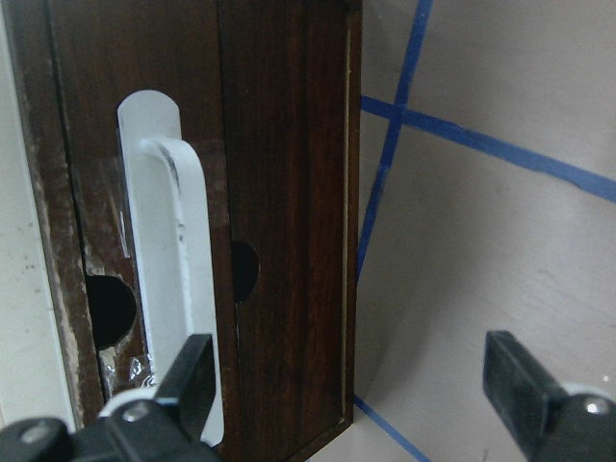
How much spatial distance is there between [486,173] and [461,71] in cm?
6.0

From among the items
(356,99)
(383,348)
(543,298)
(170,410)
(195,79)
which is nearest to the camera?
(170,410)

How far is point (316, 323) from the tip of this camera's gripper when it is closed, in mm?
168

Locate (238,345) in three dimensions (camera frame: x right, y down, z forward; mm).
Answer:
(-48, 71, 276)

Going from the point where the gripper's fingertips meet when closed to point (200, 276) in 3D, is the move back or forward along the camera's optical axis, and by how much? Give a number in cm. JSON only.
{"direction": "forward", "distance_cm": 4.5}

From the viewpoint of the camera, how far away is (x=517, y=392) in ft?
0.396

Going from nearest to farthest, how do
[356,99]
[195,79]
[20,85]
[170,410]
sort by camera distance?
1. [170,410]
2. [20,85]
3. [195,79]
4. [356,99]

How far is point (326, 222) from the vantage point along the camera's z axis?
312mm

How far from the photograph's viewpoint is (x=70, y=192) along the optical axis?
190 millimetres

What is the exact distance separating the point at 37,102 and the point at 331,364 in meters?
0.260

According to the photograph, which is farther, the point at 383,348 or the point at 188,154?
the point at 383,348

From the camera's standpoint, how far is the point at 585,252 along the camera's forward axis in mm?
232

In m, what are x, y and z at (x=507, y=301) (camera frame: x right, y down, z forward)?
(0.114, 0.043, 0.268)

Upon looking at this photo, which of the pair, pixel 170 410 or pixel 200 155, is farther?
pixel 200 155

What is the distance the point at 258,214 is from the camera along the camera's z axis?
0.268m

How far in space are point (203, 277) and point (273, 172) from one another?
0.089 metres

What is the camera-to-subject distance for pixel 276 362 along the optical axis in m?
0.303

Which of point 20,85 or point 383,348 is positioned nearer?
point 20,85

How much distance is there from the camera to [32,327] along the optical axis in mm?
195

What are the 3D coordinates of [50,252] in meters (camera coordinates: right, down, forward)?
(-0.112, 0.010, 0.189)

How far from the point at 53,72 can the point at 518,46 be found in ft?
0.721

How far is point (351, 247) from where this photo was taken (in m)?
0.335

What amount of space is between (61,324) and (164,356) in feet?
0.169

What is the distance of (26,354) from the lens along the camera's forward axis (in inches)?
7.71

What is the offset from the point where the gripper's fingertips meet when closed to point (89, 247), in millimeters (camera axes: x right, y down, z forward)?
(-112, -30, 41)

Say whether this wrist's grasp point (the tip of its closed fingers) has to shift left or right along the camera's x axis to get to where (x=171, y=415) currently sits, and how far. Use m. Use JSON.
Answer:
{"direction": "left", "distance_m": 0.046}

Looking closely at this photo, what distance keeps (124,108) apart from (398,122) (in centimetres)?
17.0
